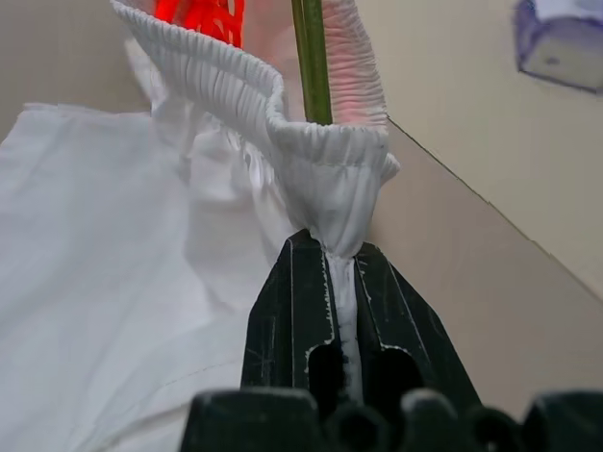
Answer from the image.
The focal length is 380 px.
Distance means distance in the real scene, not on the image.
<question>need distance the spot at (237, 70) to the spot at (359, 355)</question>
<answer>0.075 m</answer>
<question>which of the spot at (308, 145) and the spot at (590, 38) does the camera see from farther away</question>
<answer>the spot at (590, 38)</answer>
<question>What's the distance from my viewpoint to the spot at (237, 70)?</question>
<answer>0.097 m</answer>
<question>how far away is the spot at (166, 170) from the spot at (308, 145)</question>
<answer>0.193 m</answer>
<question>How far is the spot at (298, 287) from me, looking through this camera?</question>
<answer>0.067 m</answer>
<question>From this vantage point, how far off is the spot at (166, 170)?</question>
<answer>0.240 m</answer>
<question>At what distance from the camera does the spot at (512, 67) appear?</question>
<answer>0.422 m</answer>
